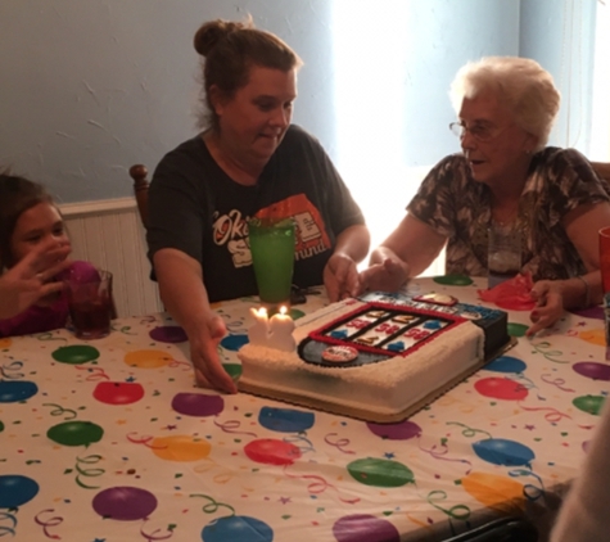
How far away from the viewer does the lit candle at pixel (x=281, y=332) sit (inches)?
71.3 inches

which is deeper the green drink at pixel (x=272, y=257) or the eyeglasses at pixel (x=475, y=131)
the eyeglasses

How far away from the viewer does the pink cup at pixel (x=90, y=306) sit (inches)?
80.7 inches

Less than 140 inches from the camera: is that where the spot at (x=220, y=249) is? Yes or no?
yes

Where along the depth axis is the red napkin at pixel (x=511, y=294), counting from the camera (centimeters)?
218.7 centimeters

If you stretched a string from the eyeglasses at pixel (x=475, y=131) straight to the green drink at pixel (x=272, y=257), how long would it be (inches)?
27.3 inches

